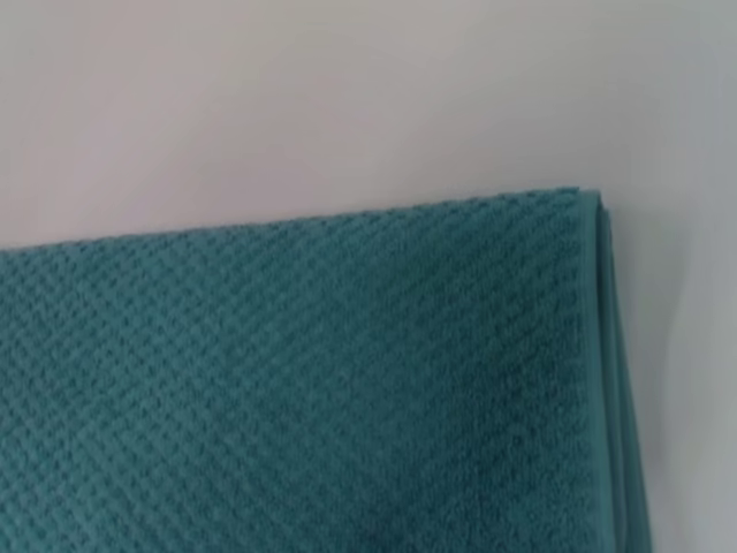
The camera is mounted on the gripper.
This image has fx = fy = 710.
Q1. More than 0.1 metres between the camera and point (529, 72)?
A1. yes

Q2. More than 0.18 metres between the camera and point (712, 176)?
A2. yes

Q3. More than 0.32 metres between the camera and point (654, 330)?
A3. no

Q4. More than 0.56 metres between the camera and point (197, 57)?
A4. no

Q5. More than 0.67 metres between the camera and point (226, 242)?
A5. no

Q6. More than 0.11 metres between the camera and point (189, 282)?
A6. yes

